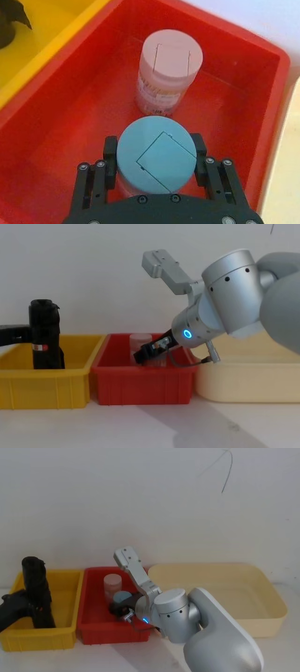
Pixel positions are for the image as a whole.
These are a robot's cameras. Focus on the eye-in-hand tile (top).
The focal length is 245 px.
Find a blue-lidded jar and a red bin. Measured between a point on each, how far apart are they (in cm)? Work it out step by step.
Blue-lidded jar: pixel (159, 166), depth ≈ 13.8 cm
Red bin: pixel (236, 65), depth ≈ 25.9 cm
Offset across the image ≈ 11.3 cm
Depth offset = 25.9 - 13.8 = 12.1 cm
Straight-line distance = sqrt(offset across the image^2 + depth offset^2) = sqrt(11.3^2 + 12.1^2) = 16.6 cm
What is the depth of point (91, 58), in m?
0.236
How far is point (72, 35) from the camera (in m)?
0.209
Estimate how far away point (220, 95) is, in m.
0.274
